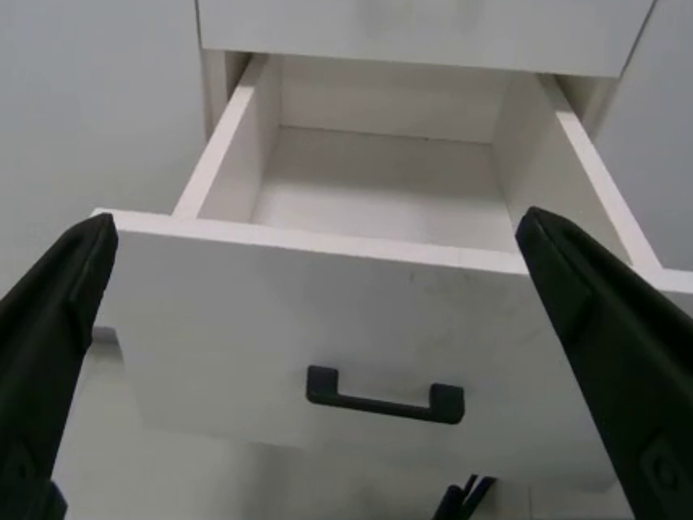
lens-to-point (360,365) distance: 348 mm.
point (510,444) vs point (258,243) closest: Point (258,243).
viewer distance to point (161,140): 545 mm.
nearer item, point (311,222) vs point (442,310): Point (442,310).
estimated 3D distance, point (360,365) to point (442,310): 70 mm.
